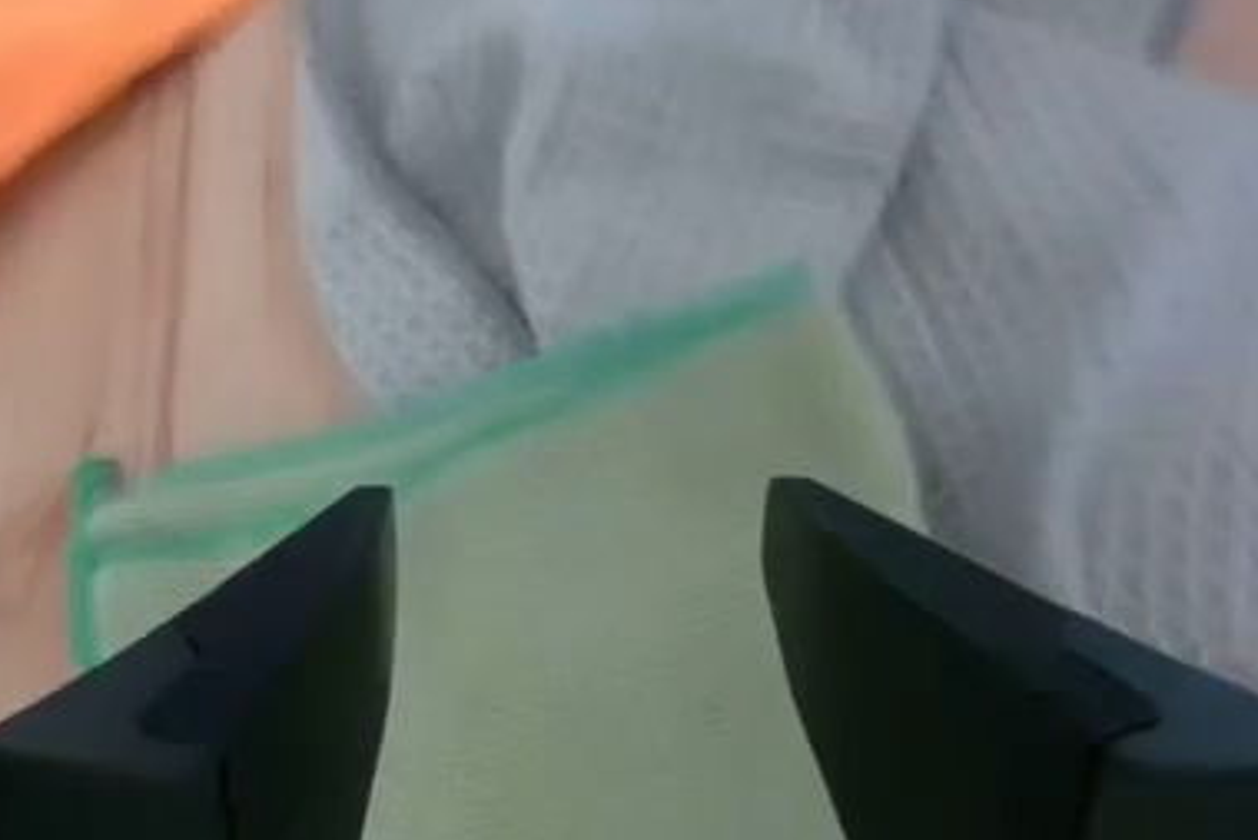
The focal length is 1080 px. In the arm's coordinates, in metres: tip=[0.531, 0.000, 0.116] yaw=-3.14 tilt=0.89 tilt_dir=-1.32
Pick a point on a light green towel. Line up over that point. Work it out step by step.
Light green towel: at (602, 795)
Where the gripper would land: (703, 717)
Error right in the picture ≈ -0.020 m
Error up in the picture ≈ -0.013 m
Picture right, in the arm's axes = (cos(yaw), sin(yaw)) = (cos(-3.14), sin(-3.14)) = (-1.000, -0.002)
Picture up, in the arm's axes = (-sin(yaw), cos(yaw)) = (0.002, -1.000)
Move = error right × picture right + error up × picture up = -0.020 × (-1.000, -0.002) + (-0.013) × (0.002, -1.000) = (0.020, 0.013) m
Goal = tip + move = (0.531, 0.000) + (0.020, 0.013) = (0.551, 0.013) m
Length of the move = √(0.020² + 0.013²) = 0.024 m
Lined up already (within 0.02 m)? 0.024 ≥ 0.02, so no
